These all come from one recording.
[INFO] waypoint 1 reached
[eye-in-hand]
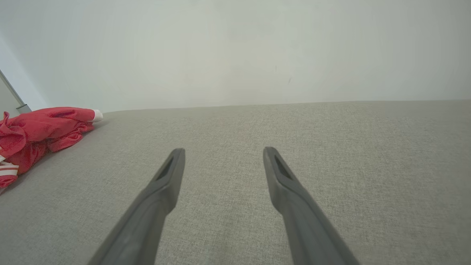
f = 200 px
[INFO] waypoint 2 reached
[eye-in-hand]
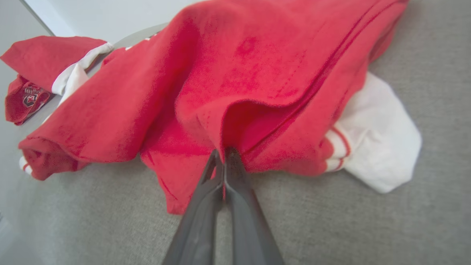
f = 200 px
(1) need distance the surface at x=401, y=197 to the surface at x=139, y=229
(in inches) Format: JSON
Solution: {"value_in": 6.0}
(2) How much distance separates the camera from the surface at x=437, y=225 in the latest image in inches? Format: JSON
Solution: {"value_in": 2.9}
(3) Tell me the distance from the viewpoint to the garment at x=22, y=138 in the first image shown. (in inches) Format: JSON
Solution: {"value_in": 12.2}
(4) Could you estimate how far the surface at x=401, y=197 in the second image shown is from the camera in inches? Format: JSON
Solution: {"value_in": 3.4}
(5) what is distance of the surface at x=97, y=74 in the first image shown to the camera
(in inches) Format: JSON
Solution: {"value_in": 28.3}
